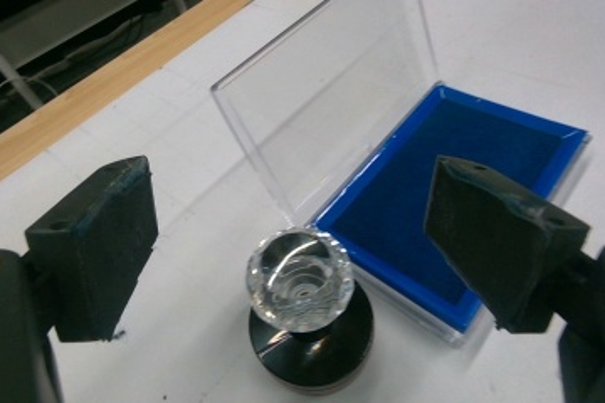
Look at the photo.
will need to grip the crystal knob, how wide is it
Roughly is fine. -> 33 mm.
